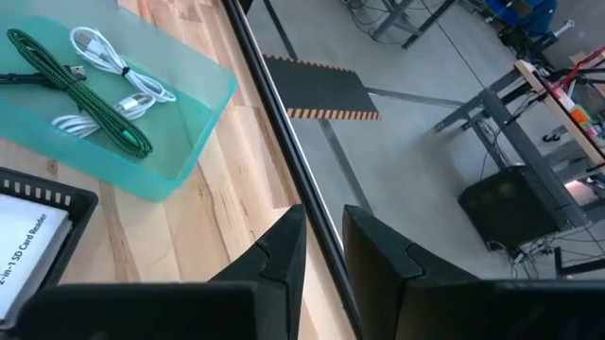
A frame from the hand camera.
Question: What side-to-side motion aligns the claw with the white card at (24,255) (metres)? No need to be exact. Count left as positive.
Answer: 0.21

Question: Tell me how much farther the gripper must advance to line up with the white card at (24,255). In metres, please. No need to be exact.
Answer: 0.09

Question: How much up-down offset separates the white card at (24,255) from the TCP's approach line in the tool frame (metres)? No need to be exact. Count down as positive.
Answer: 0.08

